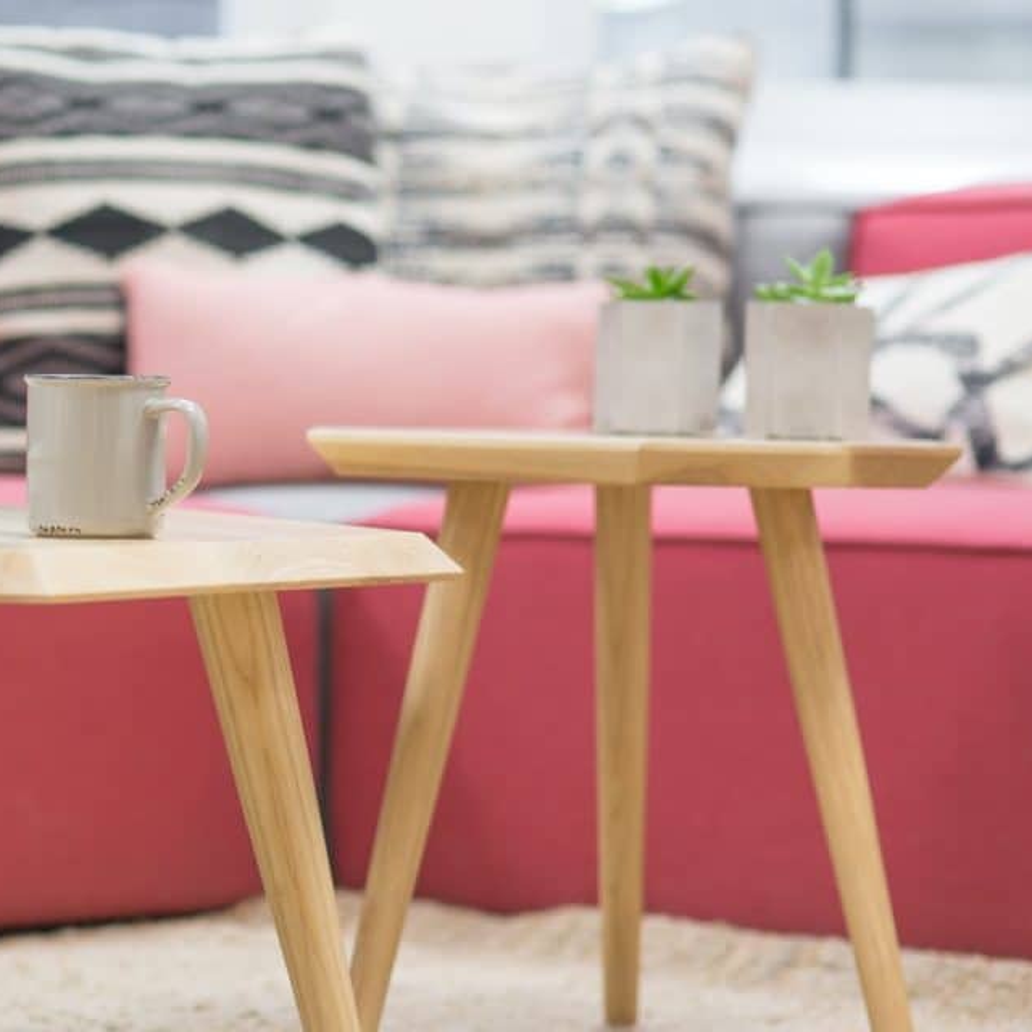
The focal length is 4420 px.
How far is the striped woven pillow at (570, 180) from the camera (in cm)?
443.2
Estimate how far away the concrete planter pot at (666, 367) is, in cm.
325.6
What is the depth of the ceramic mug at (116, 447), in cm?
266.9
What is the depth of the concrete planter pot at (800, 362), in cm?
321.3
